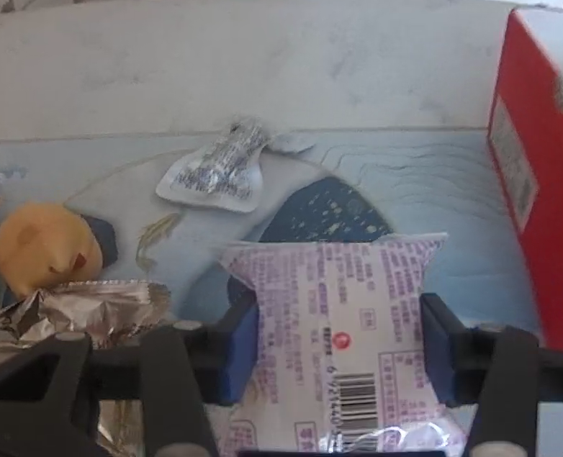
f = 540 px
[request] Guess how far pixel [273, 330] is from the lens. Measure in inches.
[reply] 5.4 inches
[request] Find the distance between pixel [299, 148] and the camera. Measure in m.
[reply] 0.384 meters
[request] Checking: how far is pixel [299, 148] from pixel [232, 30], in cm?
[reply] 22.8 centimeters
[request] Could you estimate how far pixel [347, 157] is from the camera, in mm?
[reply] 381 millimeters
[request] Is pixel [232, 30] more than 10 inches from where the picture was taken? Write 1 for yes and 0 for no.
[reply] 1
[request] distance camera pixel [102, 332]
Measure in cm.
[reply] 24.3 centimeters
